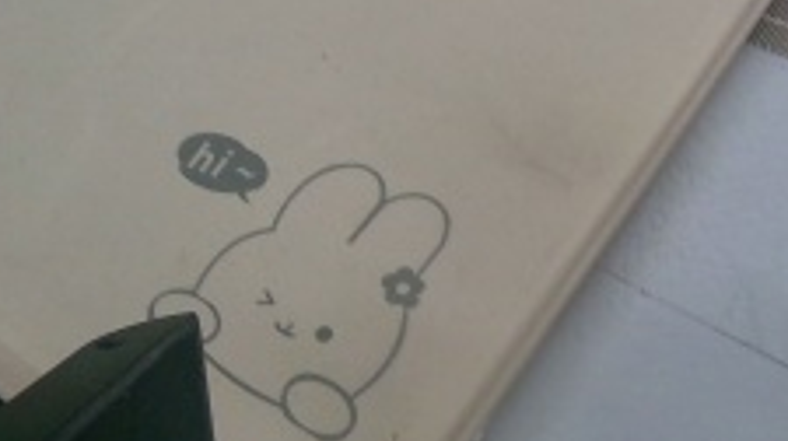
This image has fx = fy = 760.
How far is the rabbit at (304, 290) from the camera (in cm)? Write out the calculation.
Actual span: about 7.1 cm
Opposite edges: (239, 386), (381, 178)
Apparent span = sqrt((381 - 239)^2 + (386 - 178)^2) = 252 px
Depth = focal length * actual span / apparent span = 760 * 7.1 / 252 = 21.4 cm
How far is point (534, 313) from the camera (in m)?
0.198
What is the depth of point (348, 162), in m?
0.225
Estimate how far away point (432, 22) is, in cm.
25.0
